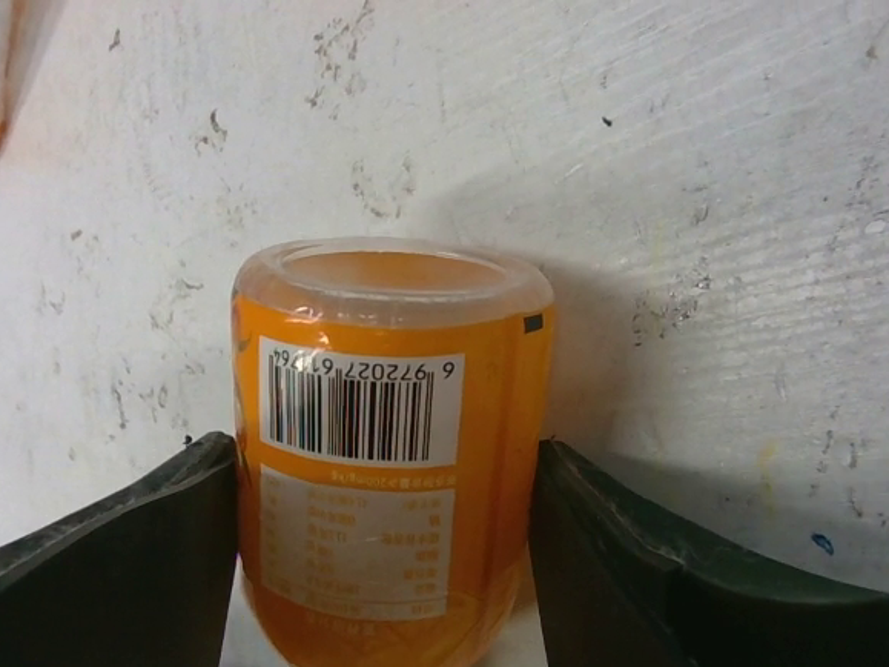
> Please estimate the real-world length of the white sticker at (356, 544), taking its longest visible dimension.
3.4 centimeters
> What distance is the white sticker at (356, 544) from the camera at?
11.4 centimeters
> Guess how far the orange-labelled bottle at (392, 331) is from the lens.
10.3 centimeters
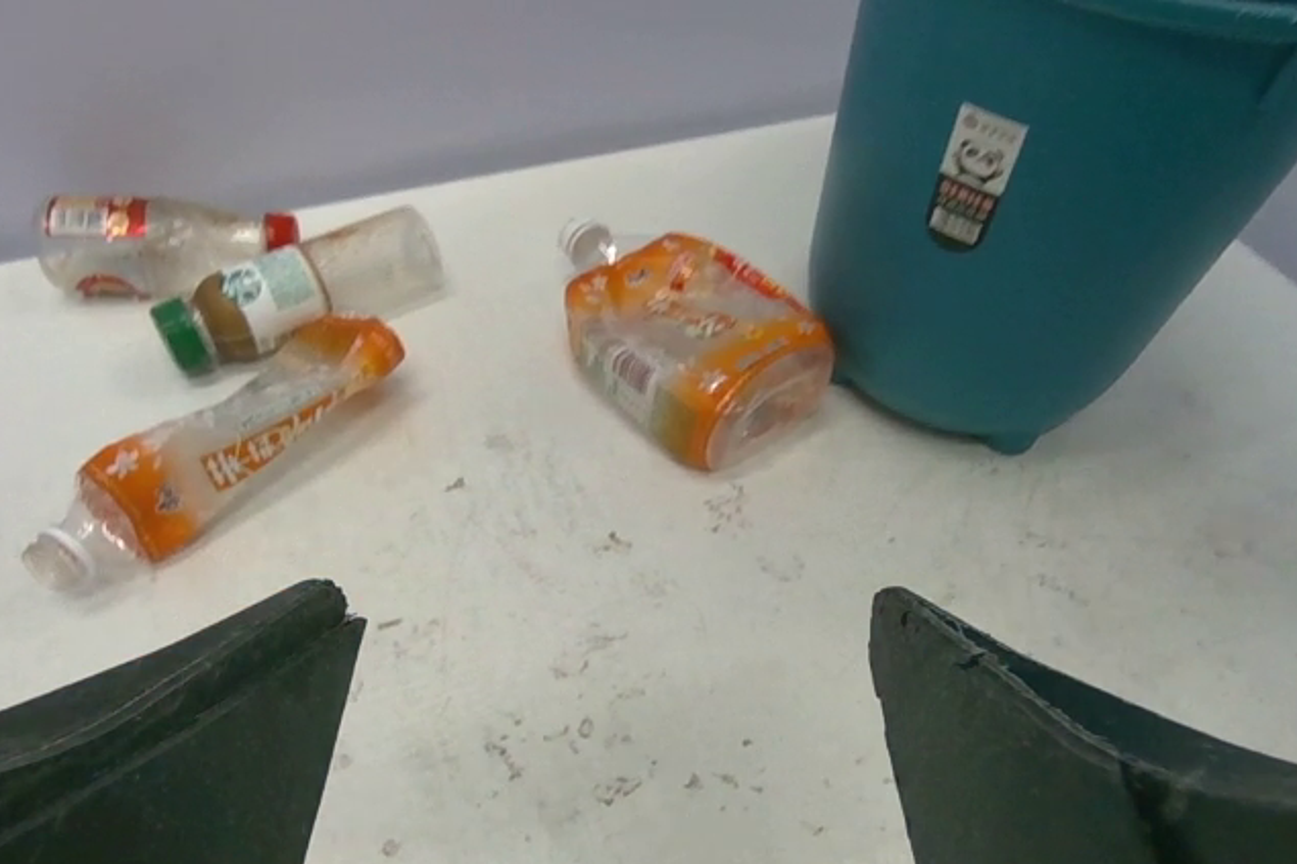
> What distance is the white sticker at (987, 137) from the camera at?
37.7 centimeters
> Guess how far the teal bin is from the lens.
35.9 centimeters
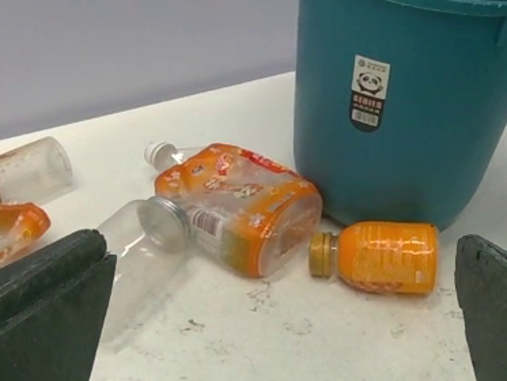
> What distance is the small orange bottle at (381, 255) from the camera at?
52.7 centimeters
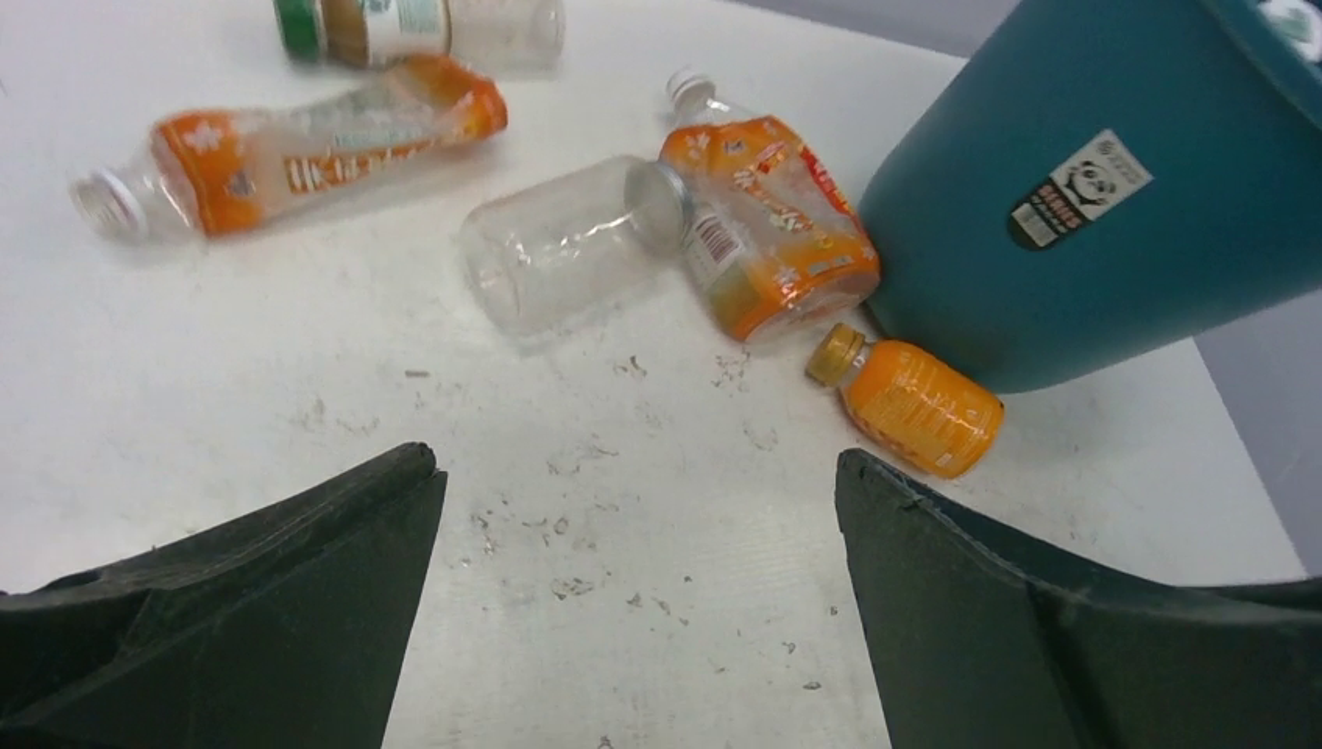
> What distance is the small orange bottle at (929, 414) from the camera at?
41.2 centimeters
